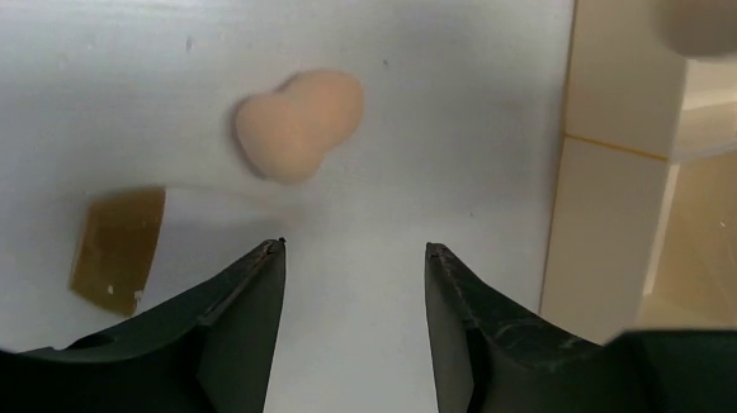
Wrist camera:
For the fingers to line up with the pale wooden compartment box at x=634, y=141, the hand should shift 14.8 cm to the right.
